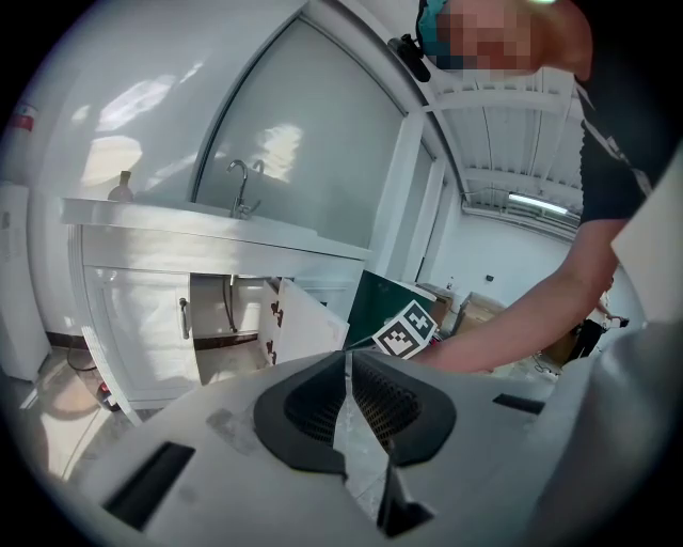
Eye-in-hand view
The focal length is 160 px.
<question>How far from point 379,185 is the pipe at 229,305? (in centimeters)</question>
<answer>Roughly 165.0 cm</answer>
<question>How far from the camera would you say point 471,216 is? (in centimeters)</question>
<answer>Roughly 323.2 cm</answer>
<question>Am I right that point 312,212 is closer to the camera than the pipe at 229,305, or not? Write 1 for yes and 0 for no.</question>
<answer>0</answer>
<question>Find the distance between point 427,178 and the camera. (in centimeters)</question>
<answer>Roughly 219.9 cm</answer>
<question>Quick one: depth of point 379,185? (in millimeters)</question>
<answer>Roughly 1537 mm</answer>
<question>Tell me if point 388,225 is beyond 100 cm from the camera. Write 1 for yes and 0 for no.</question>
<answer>1</answer>
